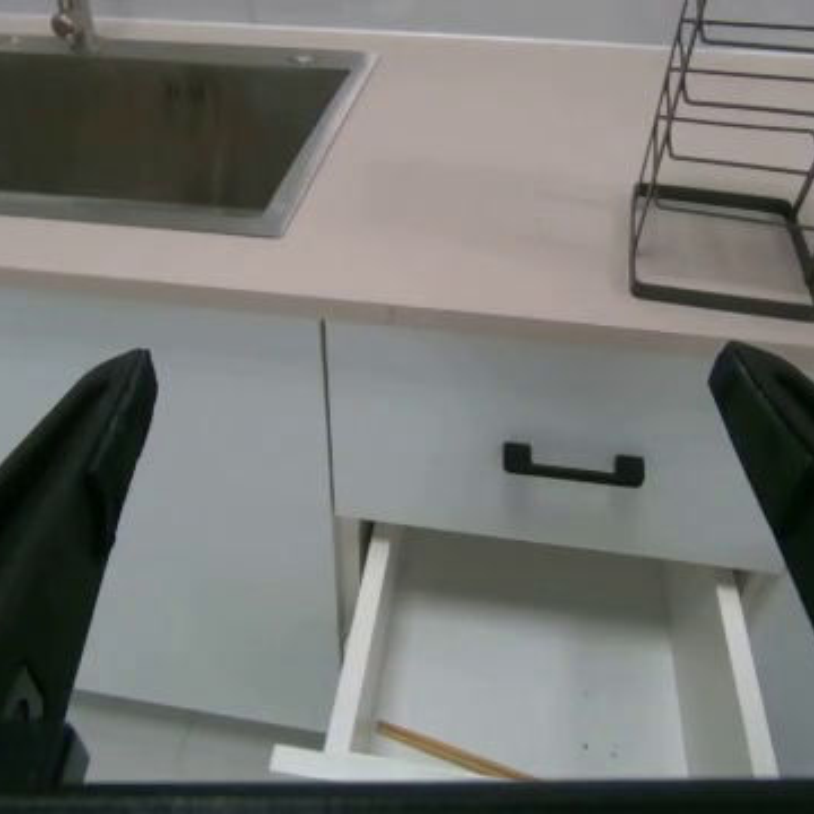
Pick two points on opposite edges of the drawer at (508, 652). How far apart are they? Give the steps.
Actual size ≈ 32.3 cm
Endpoints: (347, 652), (749, 652)
Size in the image = 749 - 347 = 402 px
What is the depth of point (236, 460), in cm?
60.6
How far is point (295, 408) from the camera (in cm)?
55.7
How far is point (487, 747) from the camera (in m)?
0.670
